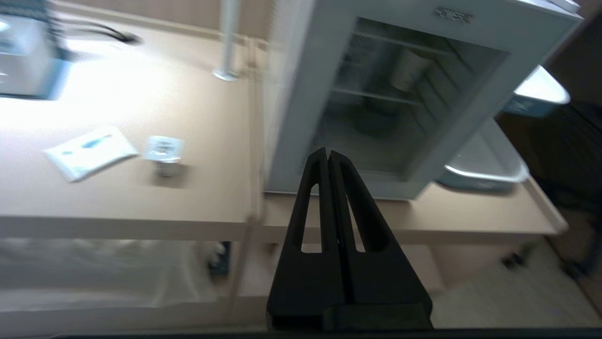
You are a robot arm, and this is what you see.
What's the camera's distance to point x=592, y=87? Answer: around 71.8 inches
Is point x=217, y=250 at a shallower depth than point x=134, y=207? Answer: no
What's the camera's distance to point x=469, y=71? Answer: around 20.5 inches
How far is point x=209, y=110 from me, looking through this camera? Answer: around 30.9 inches
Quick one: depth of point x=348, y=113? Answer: around 32.0 inches
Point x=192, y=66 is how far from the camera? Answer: around 34.9 inches
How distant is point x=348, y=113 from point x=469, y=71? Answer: around 13.2 inches
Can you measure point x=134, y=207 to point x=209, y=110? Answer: around 12.6 inches
